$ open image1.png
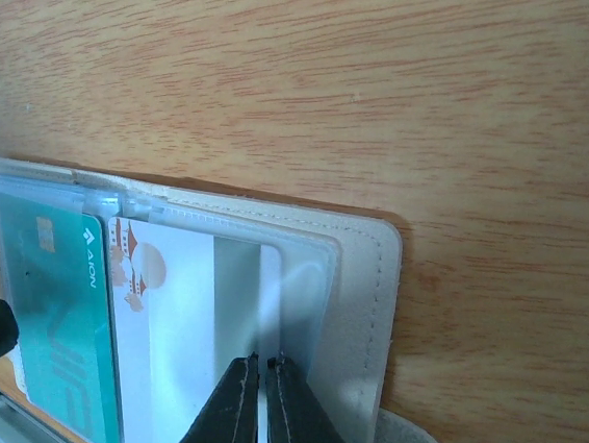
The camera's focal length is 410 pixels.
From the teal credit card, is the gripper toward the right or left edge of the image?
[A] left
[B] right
B
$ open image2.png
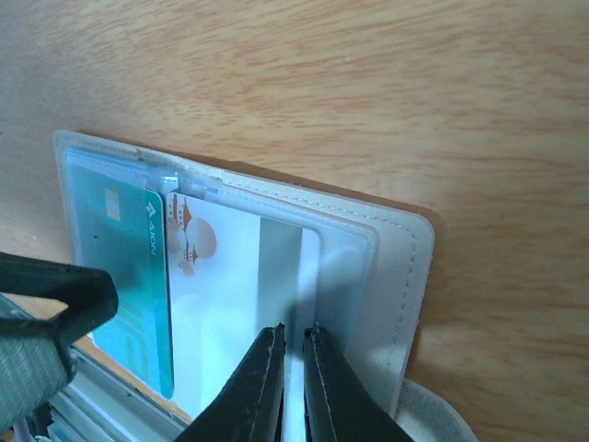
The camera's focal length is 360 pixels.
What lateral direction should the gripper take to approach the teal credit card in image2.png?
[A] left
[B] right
A
